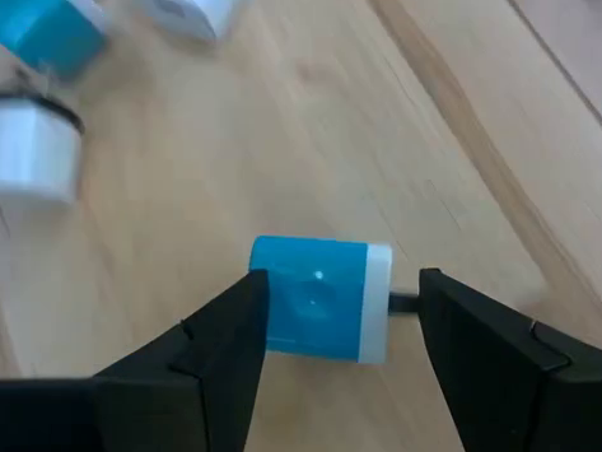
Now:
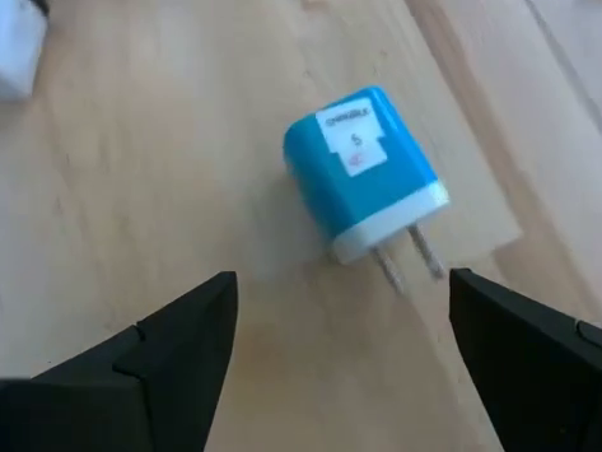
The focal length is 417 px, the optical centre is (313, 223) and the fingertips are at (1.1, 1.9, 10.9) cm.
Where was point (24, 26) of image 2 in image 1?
[61, 145]
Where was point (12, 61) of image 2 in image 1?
[55, 180]
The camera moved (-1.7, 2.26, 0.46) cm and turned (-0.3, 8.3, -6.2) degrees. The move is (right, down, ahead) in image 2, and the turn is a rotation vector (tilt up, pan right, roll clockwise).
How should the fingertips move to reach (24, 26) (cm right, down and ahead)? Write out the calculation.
Match in image 1: (61, 145)
Lens distortion: small
Corrected for the turn = (61, 145) rotated by (0.3, -8.3, 6.2) degrees = (-19, 101)
Disparity in y = 101 − 26 = 75 px
Pixels from centre = 101 − 223 = -122 px
Depth = (focal length × move down − pixels from centre × move ahead) / disparity = (417 × 2.26 − (-122) × 0.46) / 75 = (942.42 − (-56.12)) / 75 = 998.54 / 75 = 13.3 cm
Right of the camera = (x − centre x) × depth / focal length = (24 − 313) × 13.3 / 417 = -9.2 cm
Down from the camera = (y − centre y) × depth / focal length = (26 − 223) × 13.3 / 417 = -6.3 cm
Offset = (right, down, depth) − fingertips = (-9.2, -6.3, 13.3) − (1.1, 1.9, 10.9) = (-10.3, -8.2, 2.4) cm
Between the fingers? no
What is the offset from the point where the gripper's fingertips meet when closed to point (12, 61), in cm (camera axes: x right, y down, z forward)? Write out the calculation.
Match in image 1: (55, 180)
Lens distortion: small
Corrected for the turn = (55, 180) rotated by (0.3, -8.3, 6.2) degrees = (-30, 139)
Disparity in y = 139 − 61 = 78 px
Pixels from centre = 139 − 223 = -84 px
Depth = (focal length × move down − pixels from centre × move ahead) / disparity = (417 × 2.26 − (-84) × 0.46) / 78 = (942.42 − (-38.64)) / 78 = 981.06 / 78 = 12.6 cm
Right of the camera = (x − centre x) × depth / focal length = (12 − 313) × 12.6 / 417 = -9.1 cm
Down from the camera = (y − centre y) × depth / focal length = (61 − 223) × 12.6 / 417 = -4.9 cm
Offset = (right, down, depth) − fingertips = (-9.1, -4.9, 12.6) − (1.1, 1.9, 10.9) = (-10.2, -6.8, 1.7) cm
Between the fingers? no
